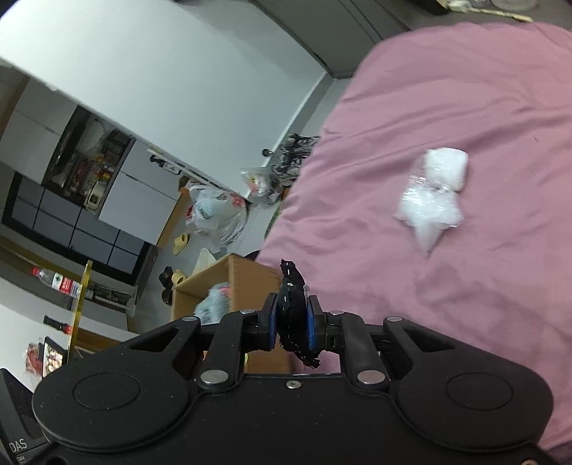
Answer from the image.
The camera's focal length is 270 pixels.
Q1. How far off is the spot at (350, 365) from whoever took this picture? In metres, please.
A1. about 0.063 m

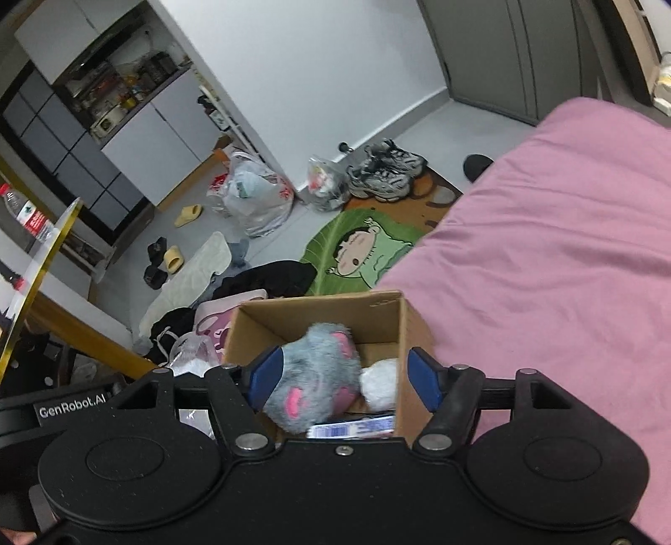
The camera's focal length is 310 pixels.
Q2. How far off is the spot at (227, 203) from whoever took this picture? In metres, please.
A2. about 1.103 m

